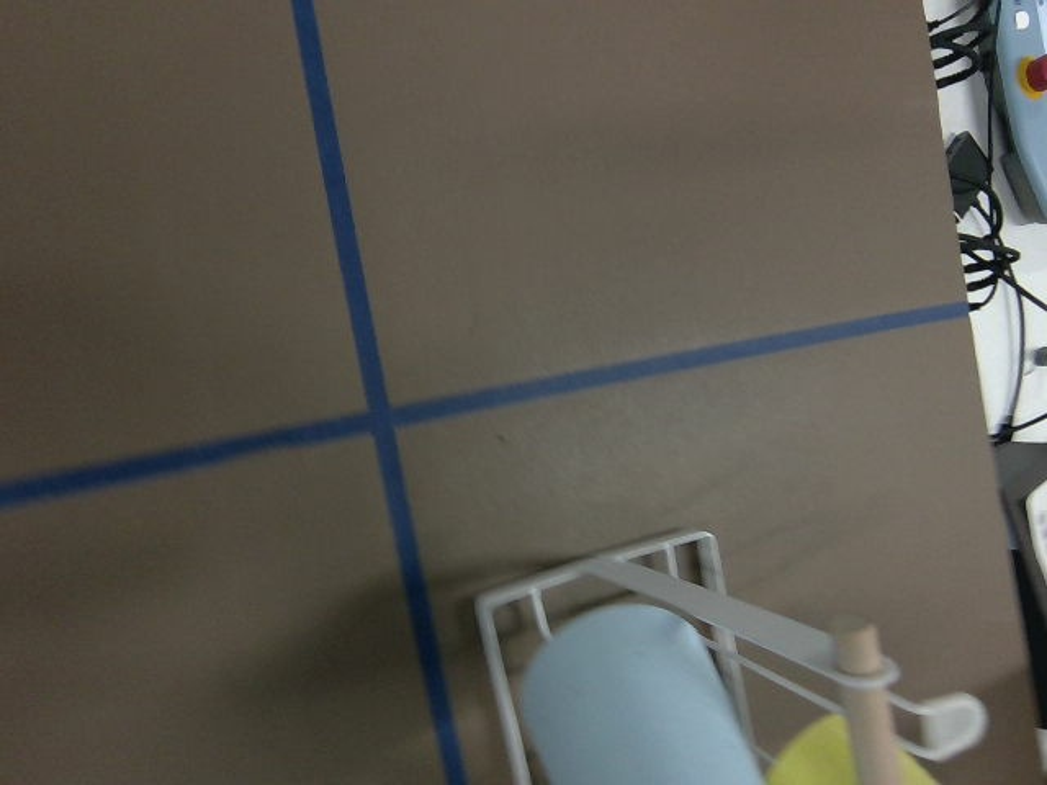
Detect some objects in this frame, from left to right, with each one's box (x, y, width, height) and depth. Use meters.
1. white wire rack: [476, 532, 512, 253], 0.405 m
2. light blue cup: [520, 605, 244, 180], 0.257 m
3. wooden dowel: [831, 617, 72, 168], 0.228 m

